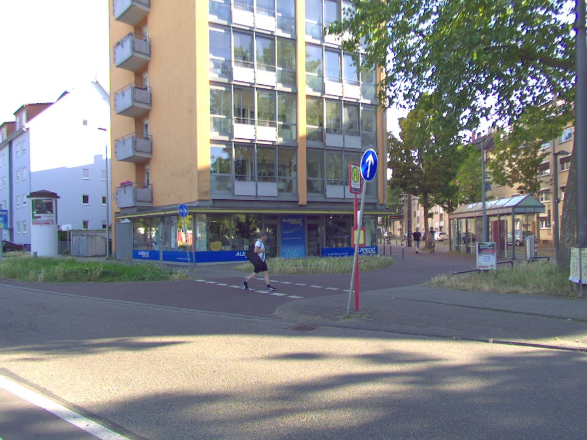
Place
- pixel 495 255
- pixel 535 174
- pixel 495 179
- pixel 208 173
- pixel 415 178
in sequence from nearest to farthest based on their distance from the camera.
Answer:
pixel 495 255 < pixel 208 173 < pixel 415 178 < pixel 535 174 < pixel 495 179

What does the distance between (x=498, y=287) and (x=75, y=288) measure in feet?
42.6

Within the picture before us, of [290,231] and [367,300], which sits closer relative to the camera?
[367,300]

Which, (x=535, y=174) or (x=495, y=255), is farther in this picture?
(x=535, y=174)

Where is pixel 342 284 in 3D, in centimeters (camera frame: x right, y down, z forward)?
(159, 202, 1347)

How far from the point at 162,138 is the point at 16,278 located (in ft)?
33.5

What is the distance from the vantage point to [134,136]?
1040 inches

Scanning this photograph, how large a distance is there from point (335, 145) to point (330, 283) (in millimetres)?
10884

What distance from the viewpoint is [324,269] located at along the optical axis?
57.2ft

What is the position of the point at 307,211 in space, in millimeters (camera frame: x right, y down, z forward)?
(753, -423, 22051)

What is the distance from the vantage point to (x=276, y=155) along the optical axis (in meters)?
21.7

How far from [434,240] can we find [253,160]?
1426cm

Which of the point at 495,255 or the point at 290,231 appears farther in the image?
the point at 290,231

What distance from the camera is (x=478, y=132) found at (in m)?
14.7

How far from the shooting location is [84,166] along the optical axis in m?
47.1

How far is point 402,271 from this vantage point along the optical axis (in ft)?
57.7

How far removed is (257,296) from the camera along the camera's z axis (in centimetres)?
1147

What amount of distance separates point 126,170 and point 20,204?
27373 mm

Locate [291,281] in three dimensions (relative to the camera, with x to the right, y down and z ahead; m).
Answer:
(-0.07, 2.09, 14.76)

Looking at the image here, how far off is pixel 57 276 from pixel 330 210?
507 inches

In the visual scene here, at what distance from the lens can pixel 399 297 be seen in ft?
34.6

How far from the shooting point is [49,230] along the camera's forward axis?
83.2 feet

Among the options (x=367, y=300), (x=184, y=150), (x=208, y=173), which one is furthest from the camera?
(x=184, y=150)
